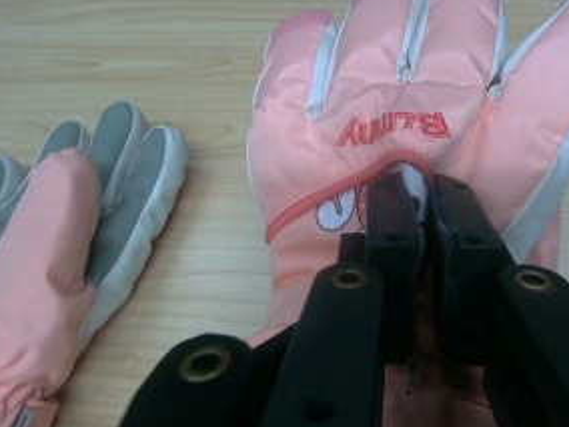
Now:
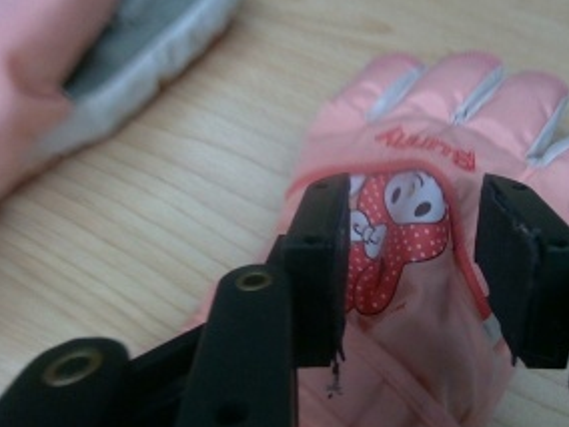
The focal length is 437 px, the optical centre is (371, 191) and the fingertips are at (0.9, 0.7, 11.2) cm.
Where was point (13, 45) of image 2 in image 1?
[50, 264]
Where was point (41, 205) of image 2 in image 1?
[96, 374]
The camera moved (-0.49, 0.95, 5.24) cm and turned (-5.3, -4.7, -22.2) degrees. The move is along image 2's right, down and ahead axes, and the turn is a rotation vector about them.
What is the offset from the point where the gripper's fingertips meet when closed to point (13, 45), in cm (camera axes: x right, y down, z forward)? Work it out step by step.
Same point in image 1: (50, 264)
Lens distortion: small
Corrected for the turn = (50, 264) rotated by (5.3, 4.7, 22.2) degrees = (105, 108)
Parallax in x = 105 - 13 = 92 px
Pixels from centre = 105 - 371 = -266 px
Depth = (focal length × move right - pixels from centre × move ahead) / parallax = (437 × (-0.49) - (-266) × 5.24) / 92 = (-214.13 - (-1393.84)) / 92 = 1179.71 / 92 = 12.8 cm
Right of the camera = (x - centre x) × depth / focal length = (13 - 371) × 12.8 / 437 = -10.5 cm
Down from the camera = (y - centre y) × depth / focal length = (45 - 191) × 12.8 / 437 = -4.3 cm
Offset = (right, down, depth) - fingertips = (-10.5, -4.3, 12.8) - (0.9, 0.7, 11.2) = (-11.4, -5.0, 1.6) cm
Is that point where the fingertips would close? no
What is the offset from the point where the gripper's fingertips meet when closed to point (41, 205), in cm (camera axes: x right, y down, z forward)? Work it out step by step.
Same point in image 1: (96, 374)
Lens distortion: small
Corrected for the turn = (96, 374) rotated by (5.3, 4.7, 22.2) degrees = (111, 220)
Parallax in x = 111 - 41 = 70 px
Pixels from centre = 111 - 371 = -260 px
Depth = (focal length × move right - pixels from centre × move ahead) / parallax = (437 × (-0.49) - (-260) × 5.24) / 70 = (-214.13 - (-1362.4)) / 70 = 1148.27 / 70 = 16.4 cm
Right of the camera ≈ -12.6 cm
Down from the camera ≈ 0.5 cm
Offset = (right, down, depth) - fingertips = (-12.6, 0.5, 16.4) - (0.9, 0.7, 11.2) = (-13.5, -0.2, 5.2) cm
Is that point where the fingertips would close? no
